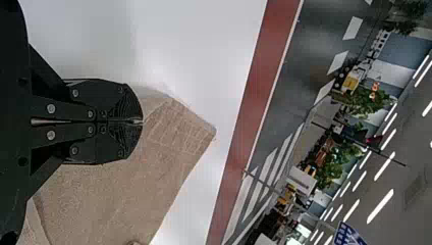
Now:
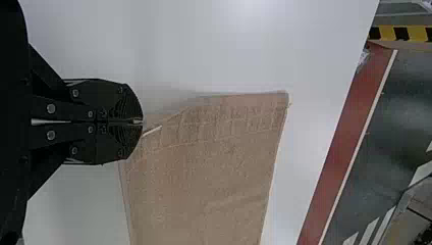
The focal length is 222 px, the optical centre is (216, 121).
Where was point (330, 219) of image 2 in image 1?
[256, 142]
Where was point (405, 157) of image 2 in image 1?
[312, 81]
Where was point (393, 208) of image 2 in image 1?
[302, 124]
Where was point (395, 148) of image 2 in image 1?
[306, 73]
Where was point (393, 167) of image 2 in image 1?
[304, 90]
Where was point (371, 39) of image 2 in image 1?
out of view
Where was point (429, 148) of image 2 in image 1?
[329, 71]
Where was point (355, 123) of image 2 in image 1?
[275, 51]
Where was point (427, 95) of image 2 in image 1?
[331, 23]
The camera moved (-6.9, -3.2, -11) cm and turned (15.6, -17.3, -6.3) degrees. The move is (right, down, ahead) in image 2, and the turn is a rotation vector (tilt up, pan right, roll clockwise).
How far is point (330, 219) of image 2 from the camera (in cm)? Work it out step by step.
Match in image 1: (256, 142)
Lens distortion: small
Without the rotation = (256, 142) rotated by (-15.6, 17.3, 6.3) degrees = (331, 222)
Shift in y = 222 − 219 = 3 px, too small to triangulate
Depth by eye ≈ 317.4 cm
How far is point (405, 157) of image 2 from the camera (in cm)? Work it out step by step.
Match in image 1: (312, 81)
Lens distortion: small
Without the rotation = (312, 81) rotated by (-15.6, 17.3, 6.3) degrees = (407, 158)
Shift in x = 407 − 405 = 2 px, too small to triangulate
Depth by eye ≈ 426.5 cm
